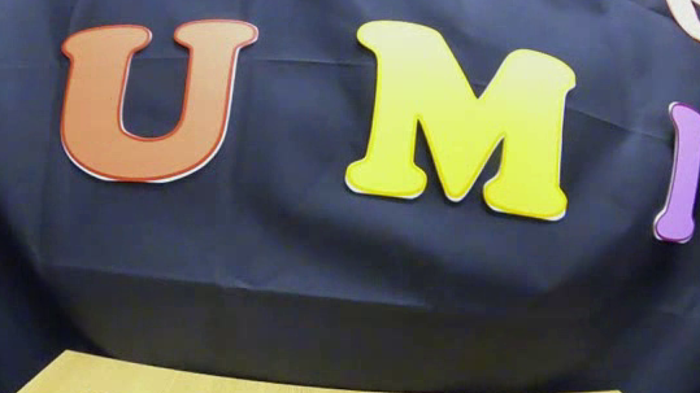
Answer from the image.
(1) Point (203, 169) is how far from the camera? Roughly is fine.
Solution: Approximately 0.53 m.
(2) Can you measure point (547, 40) to point (125, 388)? Roughly is fine.
Solution: Approximately 0.88 m.
(3) Measure how far point (134, 65) and point (39, 92) are from each other. Roughly is fine.
Solution: Approximately 0.17 m.
